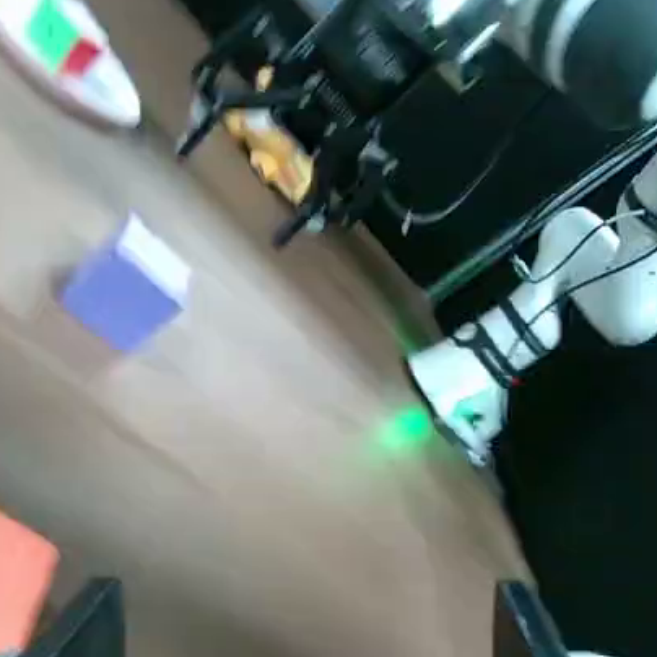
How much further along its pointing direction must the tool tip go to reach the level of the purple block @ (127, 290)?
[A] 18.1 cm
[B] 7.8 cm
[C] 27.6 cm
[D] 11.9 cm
[C]
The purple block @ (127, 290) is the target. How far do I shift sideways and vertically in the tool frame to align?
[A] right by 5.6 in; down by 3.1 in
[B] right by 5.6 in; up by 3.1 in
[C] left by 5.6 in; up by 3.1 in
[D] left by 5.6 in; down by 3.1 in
[C]
